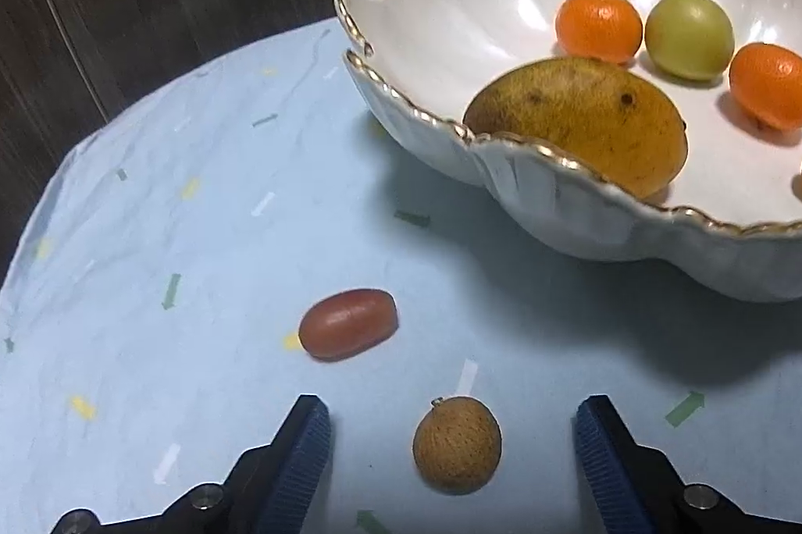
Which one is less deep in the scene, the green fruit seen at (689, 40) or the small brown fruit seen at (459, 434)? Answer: The small brown fruit
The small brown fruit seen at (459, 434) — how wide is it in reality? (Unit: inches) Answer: 0.8 inches
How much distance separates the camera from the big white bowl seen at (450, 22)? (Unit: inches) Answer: 8.5 inches
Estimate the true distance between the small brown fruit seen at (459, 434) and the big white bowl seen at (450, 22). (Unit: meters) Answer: 0.196 meters
